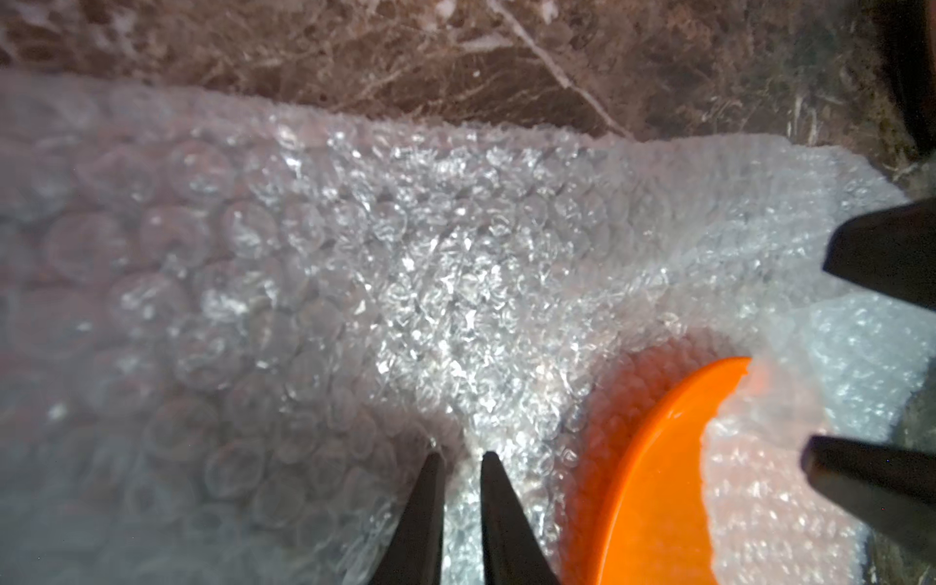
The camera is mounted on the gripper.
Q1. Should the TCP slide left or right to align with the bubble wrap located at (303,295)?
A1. left

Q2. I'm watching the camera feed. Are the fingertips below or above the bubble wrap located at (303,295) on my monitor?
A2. below

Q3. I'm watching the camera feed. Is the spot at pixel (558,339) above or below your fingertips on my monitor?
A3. above

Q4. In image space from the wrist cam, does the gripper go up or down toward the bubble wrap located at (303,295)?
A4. up

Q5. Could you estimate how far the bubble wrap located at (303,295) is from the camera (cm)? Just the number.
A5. 9

